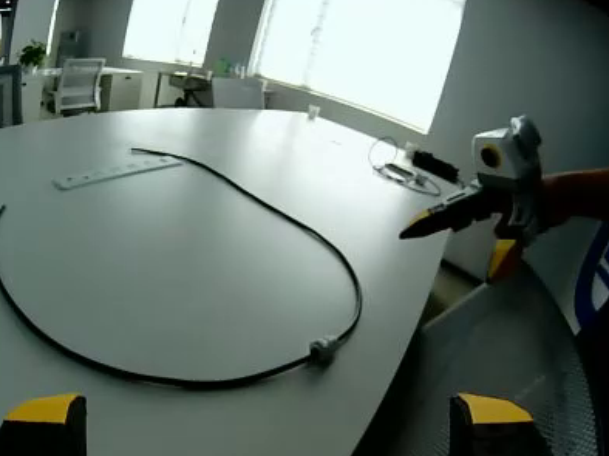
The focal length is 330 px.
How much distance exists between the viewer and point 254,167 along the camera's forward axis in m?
0.801

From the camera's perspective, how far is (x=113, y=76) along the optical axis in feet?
9.256

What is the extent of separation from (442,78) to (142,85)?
3.228m

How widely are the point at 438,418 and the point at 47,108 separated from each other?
395.1 cm

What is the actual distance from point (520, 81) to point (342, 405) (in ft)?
8.340

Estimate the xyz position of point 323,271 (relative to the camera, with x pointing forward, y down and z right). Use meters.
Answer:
(0.467, 0.062, 0.028)

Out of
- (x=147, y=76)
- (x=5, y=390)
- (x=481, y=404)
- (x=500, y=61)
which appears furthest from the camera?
(x=147, y=76)

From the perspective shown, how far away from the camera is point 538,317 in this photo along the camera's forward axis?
9.79 inches

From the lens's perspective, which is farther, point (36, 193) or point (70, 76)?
point (70, 76)

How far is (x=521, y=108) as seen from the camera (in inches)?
74.54

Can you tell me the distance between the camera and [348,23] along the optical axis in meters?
2.440

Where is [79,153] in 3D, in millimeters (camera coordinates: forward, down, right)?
(608, -183, -504)

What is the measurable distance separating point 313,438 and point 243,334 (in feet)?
0.416

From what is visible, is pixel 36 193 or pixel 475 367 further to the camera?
pixel 36 193

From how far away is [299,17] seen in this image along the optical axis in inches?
103.39

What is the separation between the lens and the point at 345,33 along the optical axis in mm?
2481

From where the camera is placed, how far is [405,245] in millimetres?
648

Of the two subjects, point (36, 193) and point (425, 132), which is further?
point (425, 132)

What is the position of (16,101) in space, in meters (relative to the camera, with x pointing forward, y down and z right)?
(0.733, -0.473, -0.957)

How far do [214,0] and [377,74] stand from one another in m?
2.085

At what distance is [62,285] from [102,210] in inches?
7.16

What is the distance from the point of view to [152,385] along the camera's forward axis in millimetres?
225

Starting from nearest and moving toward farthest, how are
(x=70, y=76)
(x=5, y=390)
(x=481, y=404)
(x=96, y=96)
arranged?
1. (x=481, y=404)
2. (x=5, y=390)
3. (x=70, y=76)
4. (x=96, y=96)
